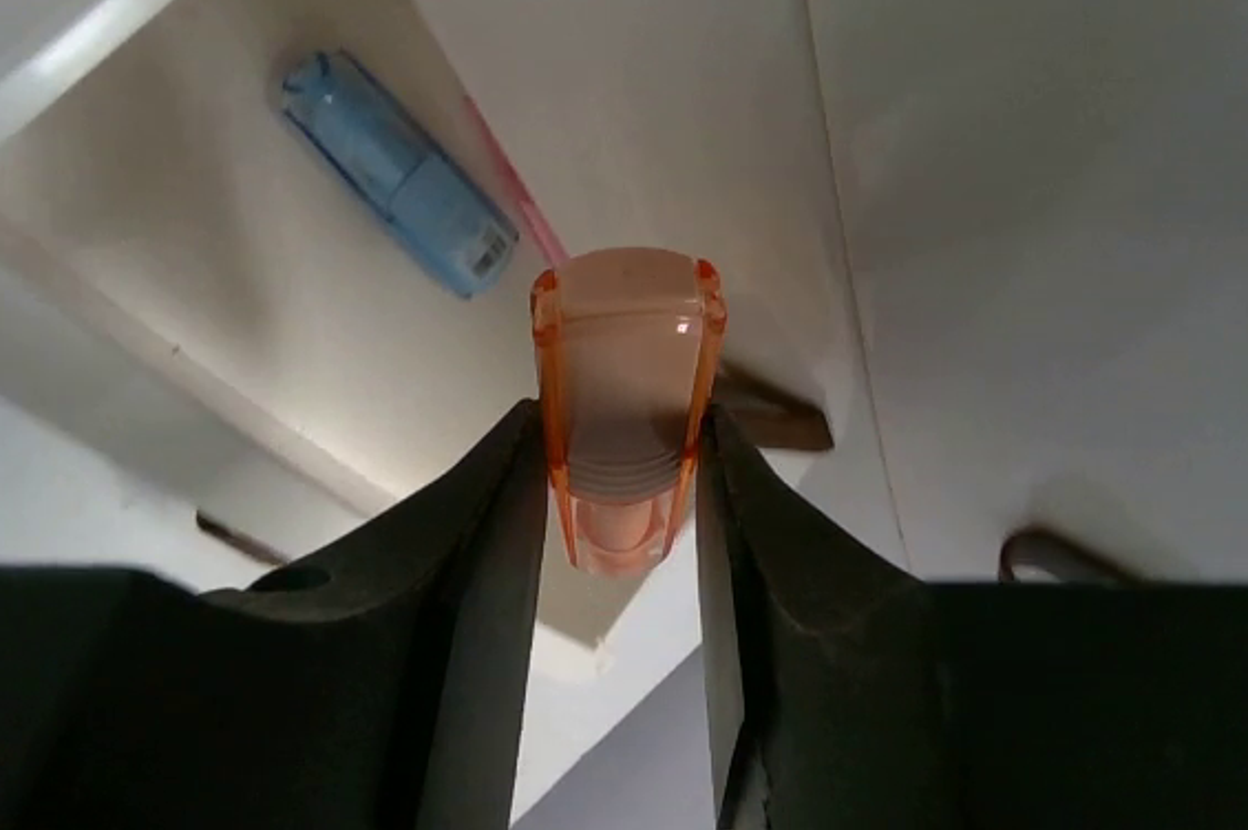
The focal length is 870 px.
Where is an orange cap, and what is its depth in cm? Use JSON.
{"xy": [626, 318], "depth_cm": 11.2}
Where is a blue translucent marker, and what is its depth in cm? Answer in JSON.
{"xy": [376, 146], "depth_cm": 20.8}
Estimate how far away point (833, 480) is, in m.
0.20
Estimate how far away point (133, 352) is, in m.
0.12
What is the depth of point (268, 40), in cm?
19.2
